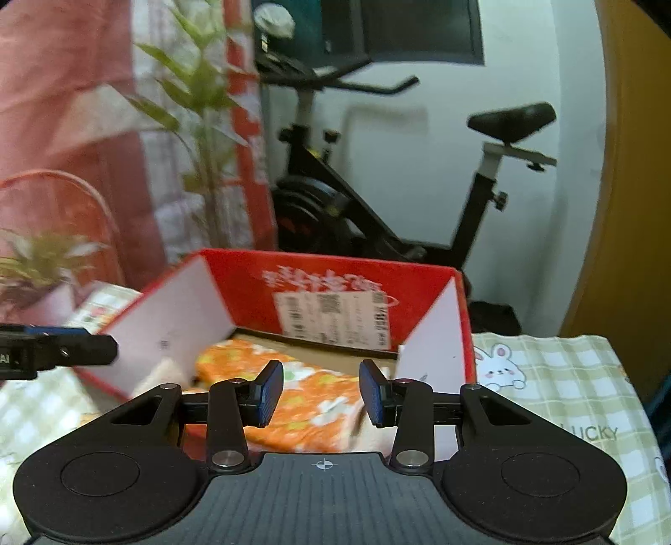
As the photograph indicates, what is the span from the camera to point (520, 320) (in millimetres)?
1077

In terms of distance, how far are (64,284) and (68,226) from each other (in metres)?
0.120

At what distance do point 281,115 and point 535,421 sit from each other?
1237 millimetres

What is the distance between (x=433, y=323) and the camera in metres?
0.286

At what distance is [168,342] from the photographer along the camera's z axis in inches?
12.32

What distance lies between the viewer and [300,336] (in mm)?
388

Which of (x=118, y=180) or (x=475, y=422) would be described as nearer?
(x=475, y=422)

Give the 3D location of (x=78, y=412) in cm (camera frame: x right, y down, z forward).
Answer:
(-31.6, 15.5, 29.4)

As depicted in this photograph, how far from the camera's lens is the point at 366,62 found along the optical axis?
0.539 meters

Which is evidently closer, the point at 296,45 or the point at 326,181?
the point at 326,181

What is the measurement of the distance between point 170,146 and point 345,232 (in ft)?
1.976

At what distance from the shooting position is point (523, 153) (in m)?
0.610

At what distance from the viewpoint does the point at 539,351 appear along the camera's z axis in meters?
0.356

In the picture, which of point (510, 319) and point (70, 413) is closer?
point (70, 413)

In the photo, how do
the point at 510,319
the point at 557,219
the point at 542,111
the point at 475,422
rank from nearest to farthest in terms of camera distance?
the point at 475,422
the point at 542,111
the point at 557,219
the point at 510,319

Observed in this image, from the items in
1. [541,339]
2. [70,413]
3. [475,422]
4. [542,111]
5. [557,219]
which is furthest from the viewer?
[557,219]

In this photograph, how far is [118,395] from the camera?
0.172 m

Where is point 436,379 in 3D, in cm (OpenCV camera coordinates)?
(8.7, 6.5, 21.9)

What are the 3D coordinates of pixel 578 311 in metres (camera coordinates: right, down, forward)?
(0.474, 0.033, 0.433)

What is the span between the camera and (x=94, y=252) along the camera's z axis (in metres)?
0.544

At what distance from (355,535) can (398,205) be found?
120.8 cm

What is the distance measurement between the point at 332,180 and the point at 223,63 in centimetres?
50.0

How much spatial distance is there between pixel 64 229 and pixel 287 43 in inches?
49.94
